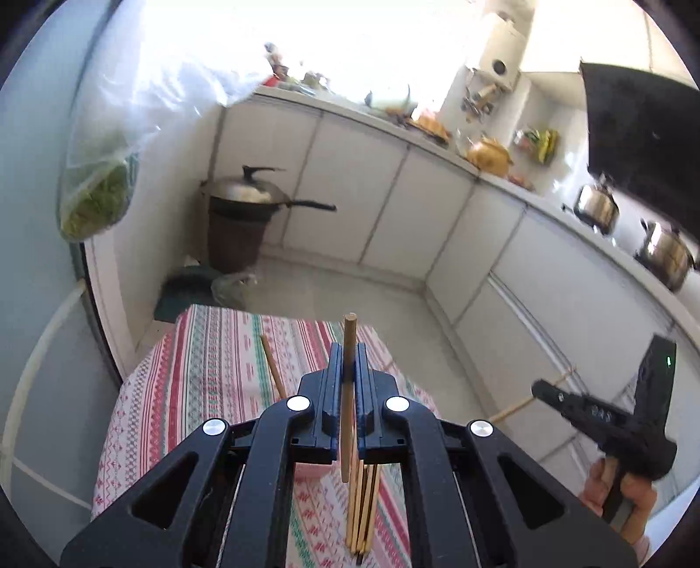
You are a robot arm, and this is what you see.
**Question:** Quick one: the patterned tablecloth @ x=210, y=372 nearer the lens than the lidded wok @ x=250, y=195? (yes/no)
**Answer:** Yes.

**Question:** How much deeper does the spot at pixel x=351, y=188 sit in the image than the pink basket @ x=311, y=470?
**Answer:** 0.845 m.

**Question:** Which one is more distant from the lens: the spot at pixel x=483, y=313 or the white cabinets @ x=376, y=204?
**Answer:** The white cabinets @ x=376, y=204.

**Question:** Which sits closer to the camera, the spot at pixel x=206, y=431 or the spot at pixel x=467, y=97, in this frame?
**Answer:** The spot at pixel x=206, y=431.

